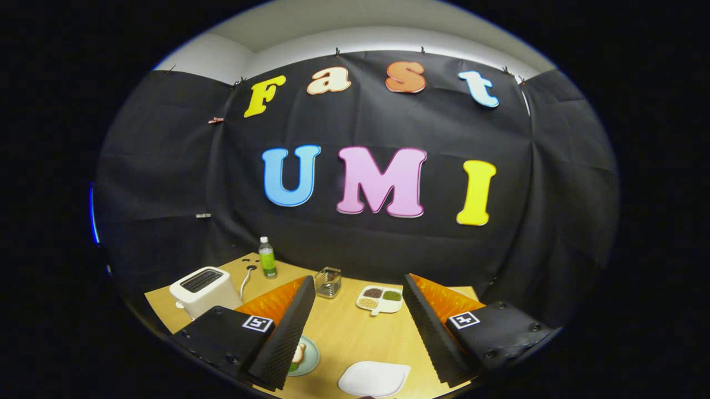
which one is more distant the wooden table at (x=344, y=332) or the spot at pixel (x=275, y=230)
the spot at pixel (x=275, y=230)
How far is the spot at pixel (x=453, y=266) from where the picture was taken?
689 millimetres
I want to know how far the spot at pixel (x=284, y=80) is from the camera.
767 millimetres
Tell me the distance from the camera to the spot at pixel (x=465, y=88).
575 millimetres
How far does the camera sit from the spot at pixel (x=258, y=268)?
752 millimetres
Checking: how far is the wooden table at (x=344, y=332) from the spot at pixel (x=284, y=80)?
1411 millimetres
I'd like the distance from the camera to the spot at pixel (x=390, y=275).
754 millimetres
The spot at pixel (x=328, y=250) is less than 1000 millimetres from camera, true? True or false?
true
